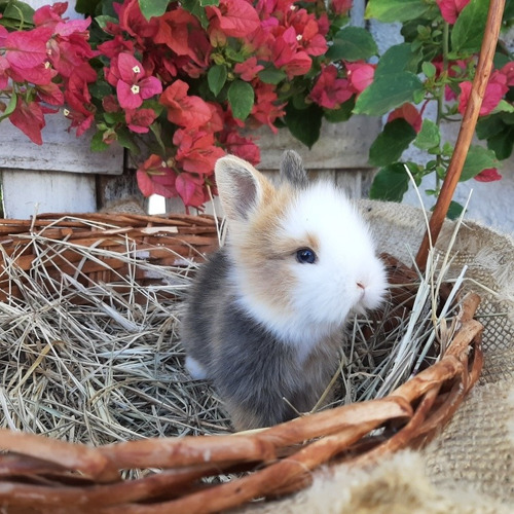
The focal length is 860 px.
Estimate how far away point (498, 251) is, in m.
0.549
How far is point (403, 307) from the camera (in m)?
0.573
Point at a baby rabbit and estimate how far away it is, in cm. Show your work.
Position in the image: (278, 291)
Edge pixels: (245, 429), (298, 155)
Apparent size = sqrt((298 - 245)^2 + (429 - 155)^2) = 279 px
True size: about 16.6 cm
Depth = focal length * true size / apparent size = 860 * 16.6 / 279 = 51.2 cm
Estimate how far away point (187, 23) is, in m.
0.621
